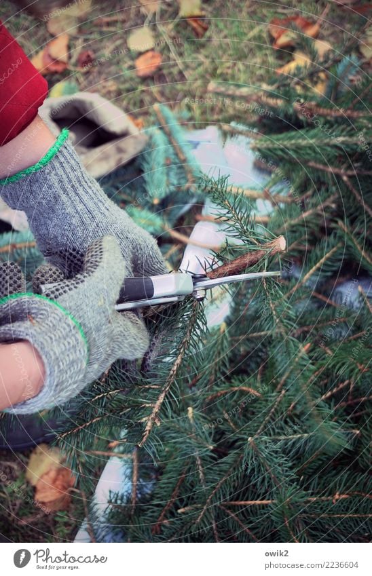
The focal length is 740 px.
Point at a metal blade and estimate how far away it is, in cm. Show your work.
Location: (231, 279)
Edge pixels: (193, 285), (280, 272)
Apparent size = sqrt((280 - 193)**2 + (285 - 272)**2) = 88 px
Actual size ~ 8.2 cm
Depth = focal length * actual size / apparent size = 740 * 8.2 / 88 = 69.0 cm
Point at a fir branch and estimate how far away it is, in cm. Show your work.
Location: (170, 376)
Edge pixels: (140, 447), (198, 303)
Apparent size = sqrt((198 - 140)**2 + (447 - 303)**2) = 155 px
Actual size ~ 15.2 cm
Depth = focal length * actual size / apparent size = 740 * 15.2 / 155 = 72.6 cm
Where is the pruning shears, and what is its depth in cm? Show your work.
Location: (174, 288)
Edge pixels: (119, 296), (280, 273)
Apparent size = sqrt((280 - 119)**2 + (296 - 273)**2) = 163 px
Actual size ~ 15.0 cm
Depth = focal length * actual size / apparent size = 740 * 15.0 / 163 = 68.1 cm
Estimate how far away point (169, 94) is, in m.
0.83
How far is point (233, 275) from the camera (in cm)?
69.2
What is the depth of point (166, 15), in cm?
82.7
